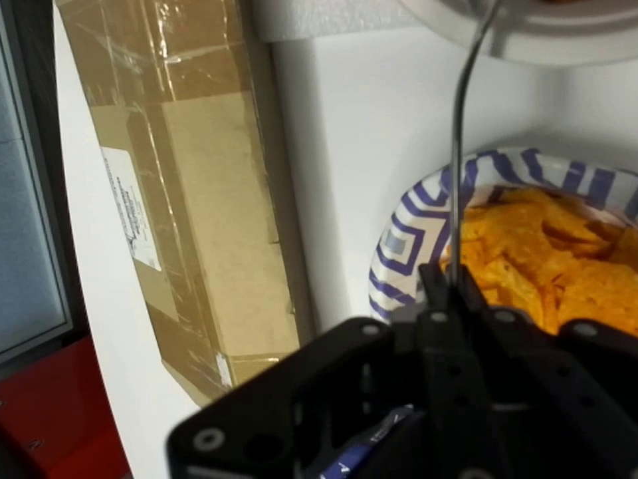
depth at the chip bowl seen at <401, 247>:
22 cm
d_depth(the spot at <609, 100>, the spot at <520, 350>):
7 cm
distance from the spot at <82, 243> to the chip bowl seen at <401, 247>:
40 cm
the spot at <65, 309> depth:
276 cm
